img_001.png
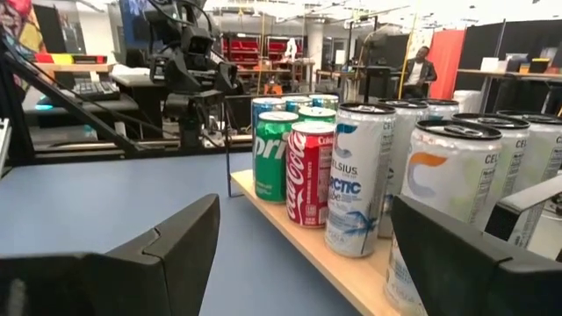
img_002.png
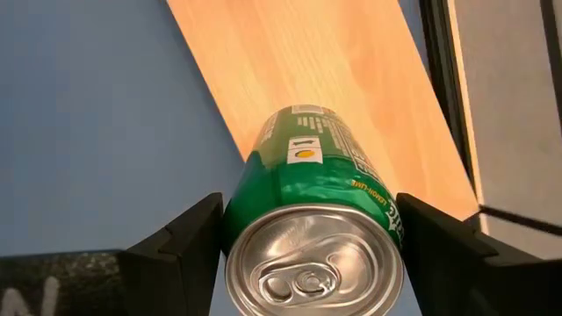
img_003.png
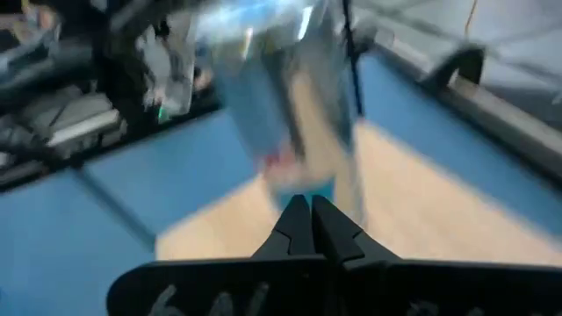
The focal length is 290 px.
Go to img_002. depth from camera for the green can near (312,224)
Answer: The green can near (312,224) sits about 77 millimeters away.
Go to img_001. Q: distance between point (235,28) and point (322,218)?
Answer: My estimate is 5125 millimeters.
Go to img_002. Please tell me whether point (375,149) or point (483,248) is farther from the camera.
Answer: Point (375,149) is further away.
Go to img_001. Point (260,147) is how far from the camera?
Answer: It's about 401 millimeters away.
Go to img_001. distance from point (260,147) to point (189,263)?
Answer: Close to 328 millimeters.
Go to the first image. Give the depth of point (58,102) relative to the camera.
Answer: It's roughly 686 millimeters from the lens.
